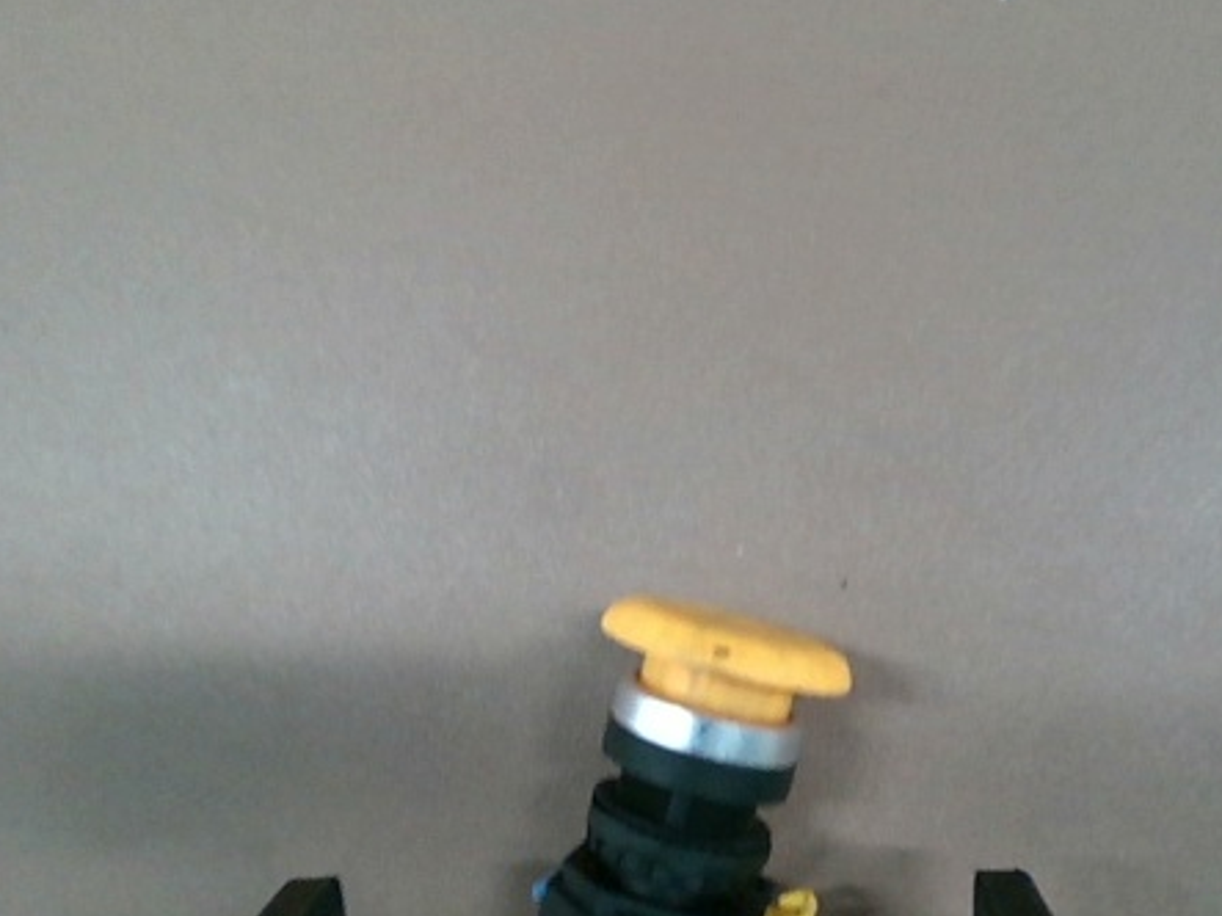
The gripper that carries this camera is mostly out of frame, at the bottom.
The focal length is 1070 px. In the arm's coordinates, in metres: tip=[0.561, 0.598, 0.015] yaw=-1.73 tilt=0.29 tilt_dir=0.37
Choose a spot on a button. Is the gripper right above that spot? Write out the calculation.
Button: at (688, 829)
Where the gripper would land: (661, 889)
Gap right in the picture ≈ 0.005 m
Gap up in the picture ≈ 0.011 m
Picture right, in the arm's axes = (cos(yaw), sin(yaw)) = (cos(-1.73), sin(-1.73)) = (-0.159, -0.987)
Picture up, in the arm's axes = (-sin(yaw), cos(yaw)) = (0.987, -0.159)
Move = gap right × picture right + gap up × picture up = 0.005 × (-0.159, -0.987) + 0.011 × (0.987, -0.159) = (0.010, -0.007) m
New position = tip + move = (0.561, 0.598) + (0.010, -0.007) = (0.571, 0.591) m
Distance to move = √(0.010² + (-0.007)²) = 0.012 m
Lined up (within 0.02 m)? 0.012 < 0.02, so yes
